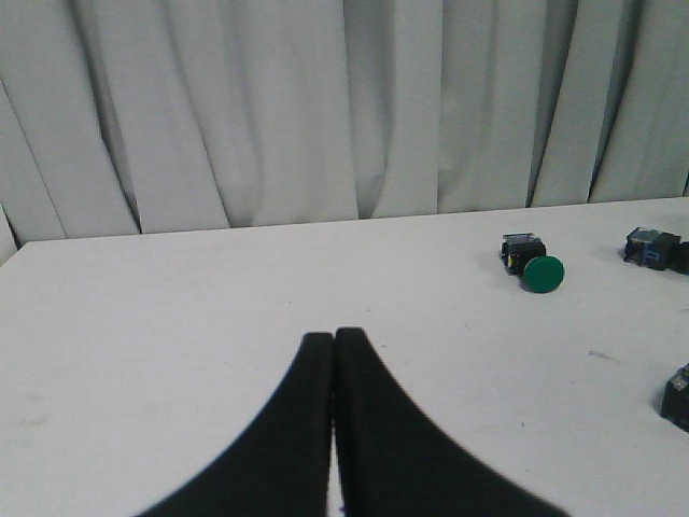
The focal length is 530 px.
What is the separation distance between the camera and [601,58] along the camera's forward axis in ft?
1.97

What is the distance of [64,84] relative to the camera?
57.5 cm

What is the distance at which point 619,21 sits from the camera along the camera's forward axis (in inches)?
23.08

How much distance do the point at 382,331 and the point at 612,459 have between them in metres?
0.20

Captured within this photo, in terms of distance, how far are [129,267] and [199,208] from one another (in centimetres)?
11.2

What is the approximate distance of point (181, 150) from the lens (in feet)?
2.04

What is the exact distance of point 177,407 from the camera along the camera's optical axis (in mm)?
402

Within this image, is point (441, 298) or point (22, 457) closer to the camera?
point (22, 457)

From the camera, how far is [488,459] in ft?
1.13

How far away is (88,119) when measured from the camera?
0.60 metres

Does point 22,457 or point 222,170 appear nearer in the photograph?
point 22,457

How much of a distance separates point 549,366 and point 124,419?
32.9cm

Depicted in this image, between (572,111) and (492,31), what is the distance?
5.47 inches

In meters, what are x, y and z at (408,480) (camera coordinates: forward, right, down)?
(0.064, 0.008, 0.030)

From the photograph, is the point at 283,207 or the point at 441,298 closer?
the point at 441,298

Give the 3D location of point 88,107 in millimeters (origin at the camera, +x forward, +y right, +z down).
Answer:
(592, -285, -142)

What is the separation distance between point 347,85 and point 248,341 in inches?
12.10

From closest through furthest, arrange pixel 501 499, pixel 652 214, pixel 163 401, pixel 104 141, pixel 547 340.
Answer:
pixel 501 499 → pixel 163 401 → pixel 547 340 → pixel 104 141 → pixel 652 214

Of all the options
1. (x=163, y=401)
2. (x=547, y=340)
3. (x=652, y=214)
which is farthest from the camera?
(x=652, y=214)

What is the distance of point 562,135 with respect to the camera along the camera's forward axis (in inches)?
25.50

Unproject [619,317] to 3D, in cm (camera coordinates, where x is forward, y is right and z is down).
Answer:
(47.9, 24.7, 7.4)

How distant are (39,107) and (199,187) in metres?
0.19

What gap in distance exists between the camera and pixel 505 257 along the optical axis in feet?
1.85
